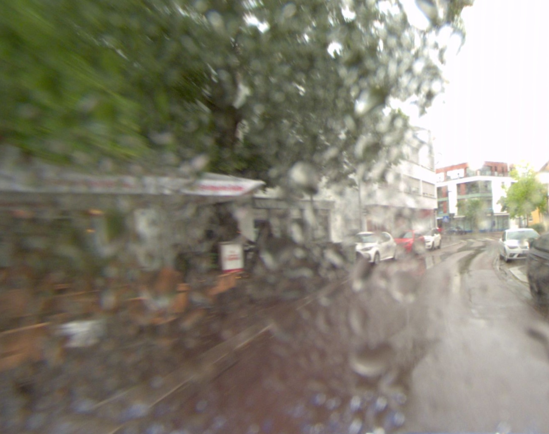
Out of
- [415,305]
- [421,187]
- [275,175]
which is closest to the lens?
[415,305]

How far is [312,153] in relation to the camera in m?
12.4

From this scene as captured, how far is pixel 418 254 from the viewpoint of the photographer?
68.0ft

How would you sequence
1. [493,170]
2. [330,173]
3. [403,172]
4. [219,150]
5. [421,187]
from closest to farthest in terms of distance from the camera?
[219,150], [330,173], [403,172], [421,187], [493,170]

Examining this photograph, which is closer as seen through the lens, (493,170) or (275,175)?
(275,175)

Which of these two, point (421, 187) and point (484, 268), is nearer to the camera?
point (484, 268)

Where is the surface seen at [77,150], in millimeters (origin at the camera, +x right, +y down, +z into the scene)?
(-1641, -565, 3989)

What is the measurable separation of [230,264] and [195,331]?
2578mm

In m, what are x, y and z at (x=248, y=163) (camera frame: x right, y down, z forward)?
(-0.56, -1.43, 11.16)

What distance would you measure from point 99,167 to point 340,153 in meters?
9.40

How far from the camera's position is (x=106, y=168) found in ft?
13.3

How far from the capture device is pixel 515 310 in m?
6.23

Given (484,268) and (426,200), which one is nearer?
(484,268)

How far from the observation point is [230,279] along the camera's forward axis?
936 cm

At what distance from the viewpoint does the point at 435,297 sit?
8.19m

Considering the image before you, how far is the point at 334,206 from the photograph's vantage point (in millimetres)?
21192

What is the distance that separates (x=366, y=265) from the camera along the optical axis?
683 inches

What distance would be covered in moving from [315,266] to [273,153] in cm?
518

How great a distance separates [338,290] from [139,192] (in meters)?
5.81

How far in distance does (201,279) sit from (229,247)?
3.77ft

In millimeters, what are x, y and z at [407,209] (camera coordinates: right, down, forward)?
(11717, -732, 31933)

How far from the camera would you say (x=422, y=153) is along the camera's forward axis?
107ft

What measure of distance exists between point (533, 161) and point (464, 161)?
45.4 meters
